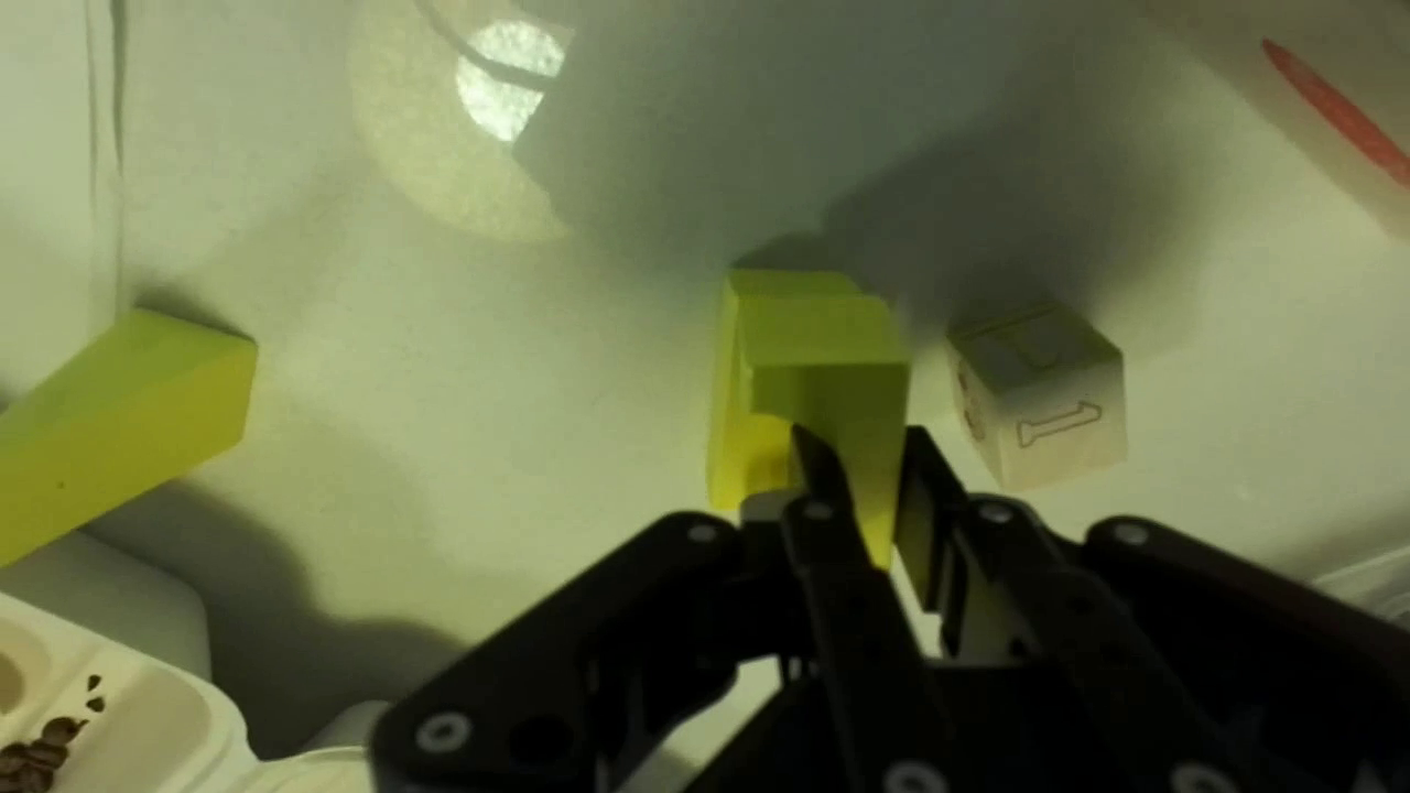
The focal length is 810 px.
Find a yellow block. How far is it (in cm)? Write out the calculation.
Pixel: (134, 414)
Edges: (77, 356), (146, 490)
Size in the image = √((146 − 77)² + (490 − 356)²) = 151 px
Physical size ≈ 3.0 cm
Distance = focal length × physical size / size in the image = 810 × 3.0 / 151 = 16.1 cm
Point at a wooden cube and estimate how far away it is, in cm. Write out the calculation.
Pixel: (1036, 365)
Edges: (1019, 310), (1064, 478)
Size in the image = √((1064 − 1019)² + (478 − 310)²) = 174 px
Physical size ≈ 4.1 cm
Distance = focal length × physical size / size in the image = 810 × 4.1 / 174 = 19.1 cm
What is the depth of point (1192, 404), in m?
0.22
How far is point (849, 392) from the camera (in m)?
0.15
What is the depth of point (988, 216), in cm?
18.5
